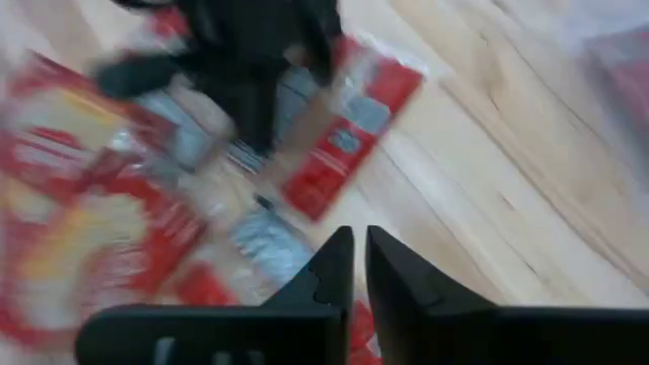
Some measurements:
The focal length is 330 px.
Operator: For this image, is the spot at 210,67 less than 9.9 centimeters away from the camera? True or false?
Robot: false
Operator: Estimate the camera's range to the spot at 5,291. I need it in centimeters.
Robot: 26.7 centimeters
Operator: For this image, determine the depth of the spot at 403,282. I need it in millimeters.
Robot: 67 millimeters
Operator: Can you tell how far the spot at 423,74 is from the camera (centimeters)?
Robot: 27.4 centimeters
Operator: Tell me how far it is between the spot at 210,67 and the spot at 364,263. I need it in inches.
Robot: 7.6 inches
